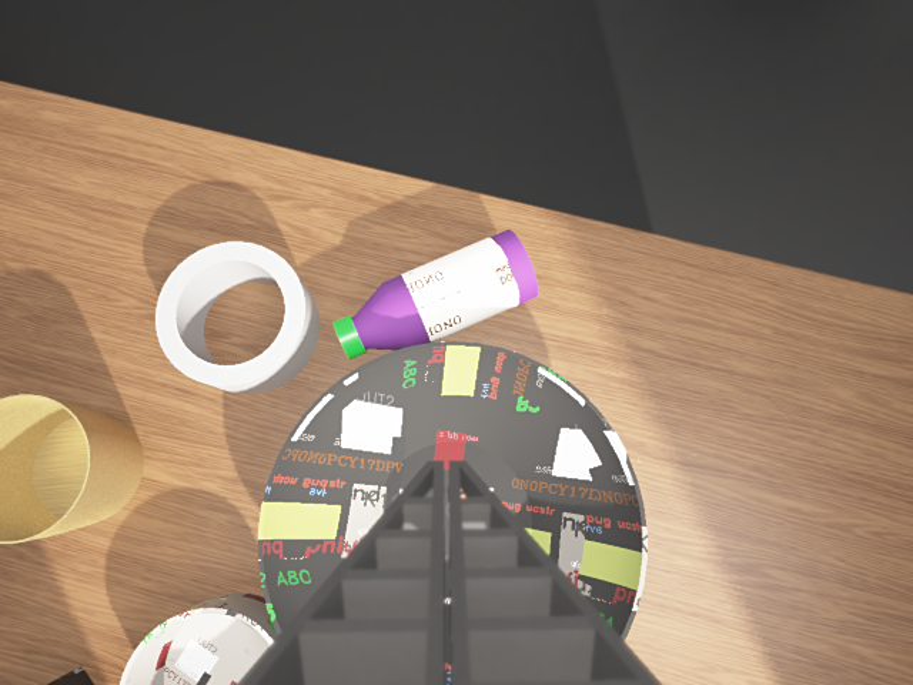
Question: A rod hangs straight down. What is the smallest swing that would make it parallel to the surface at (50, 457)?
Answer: 90 deg

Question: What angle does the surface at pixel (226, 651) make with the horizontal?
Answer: 0 deg

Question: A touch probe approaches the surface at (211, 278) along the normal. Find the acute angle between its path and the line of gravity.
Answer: 90 deg

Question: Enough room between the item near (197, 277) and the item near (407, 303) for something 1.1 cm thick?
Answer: yes

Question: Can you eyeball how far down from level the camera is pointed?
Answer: 78 deg

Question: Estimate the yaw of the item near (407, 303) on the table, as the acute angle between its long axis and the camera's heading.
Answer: 63 deg

